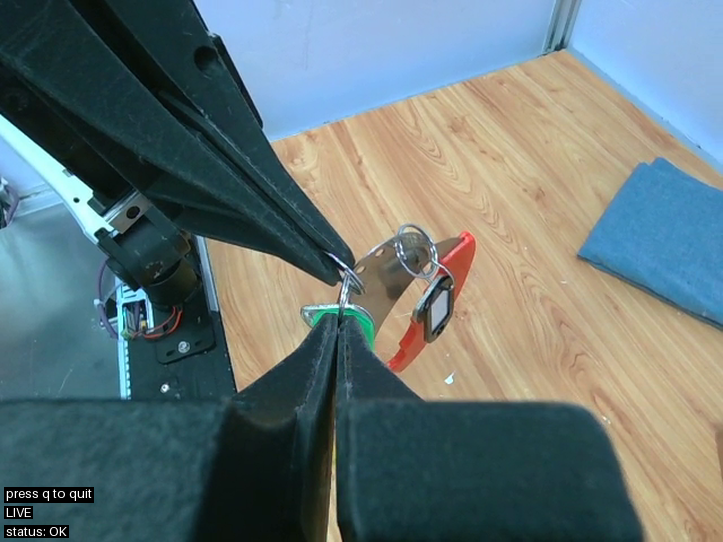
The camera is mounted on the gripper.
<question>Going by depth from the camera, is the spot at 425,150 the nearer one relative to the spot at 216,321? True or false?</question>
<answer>false</answer>
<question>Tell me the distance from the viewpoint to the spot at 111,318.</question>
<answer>From the lens, the spot at 111,318 is about 56.9 centimetres away.</answer>
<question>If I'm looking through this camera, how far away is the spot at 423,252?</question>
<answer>The spot at 423,252 has a depth from the camera of 17.2 centimetres.</answer>
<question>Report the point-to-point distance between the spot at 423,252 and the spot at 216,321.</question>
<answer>In the real scene, the spot at 423,252 and the spot at 216,321 are separated by 43.4 centimetres, point to point.</answer>
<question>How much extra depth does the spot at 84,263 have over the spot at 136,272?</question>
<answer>The spot at 84,263 sits deeper in the scene than the spot at 136,272, by 17.5 centimetres.</answer>
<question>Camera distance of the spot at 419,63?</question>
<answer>The spot at 419,63 sits 79.2 centimetres from the camera.</answer>
